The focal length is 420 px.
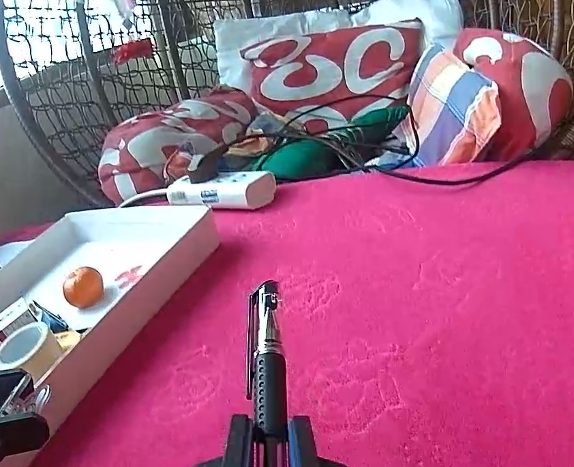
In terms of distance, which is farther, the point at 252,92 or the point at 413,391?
the point at 252,92

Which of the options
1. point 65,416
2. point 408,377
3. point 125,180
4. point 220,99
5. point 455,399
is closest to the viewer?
point 455,399

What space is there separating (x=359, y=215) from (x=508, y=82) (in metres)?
0.225

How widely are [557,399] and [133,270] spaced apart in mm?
379

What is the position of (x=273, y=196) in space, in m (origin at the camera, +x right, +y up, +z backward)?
(-0.015, 0.041, -0.469)

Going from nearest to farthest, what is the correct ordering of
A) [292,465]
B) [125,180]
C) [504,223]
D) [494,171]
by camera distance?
[292,465], [504,223], [494,171], [125,180]

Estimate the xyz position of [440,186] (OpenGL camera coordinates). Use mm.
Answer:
(152, 51, -399)

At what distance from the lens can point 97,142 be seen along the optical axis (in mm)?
724

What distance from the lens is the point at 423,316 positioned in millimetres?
252

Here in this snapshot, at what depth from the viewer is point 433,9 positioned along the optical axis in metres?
0.771

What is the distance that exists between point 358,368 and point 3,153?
2.742 ft

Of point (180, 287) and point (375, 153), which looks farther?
point (375, 153)

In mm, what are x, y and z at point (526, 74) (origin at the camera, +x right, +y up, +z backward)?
(256, 184, -380)

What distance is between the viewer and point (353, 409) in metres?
0.205

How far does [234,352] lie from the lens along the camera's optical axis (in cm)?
26.7

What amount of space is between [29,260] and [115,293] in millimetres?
179

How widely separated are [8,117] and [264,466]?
923 millimetres

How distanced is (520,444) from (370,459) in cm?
7.5

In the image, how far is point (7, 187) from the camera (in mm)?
727

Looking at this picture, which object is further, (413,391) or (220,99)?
(220,99)

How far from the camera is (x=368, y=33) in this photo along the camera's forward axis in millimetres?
809

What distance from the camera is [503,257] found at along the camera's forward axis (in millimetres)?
281

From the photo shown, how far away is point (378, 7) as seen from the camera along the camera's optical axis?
883 millimetres
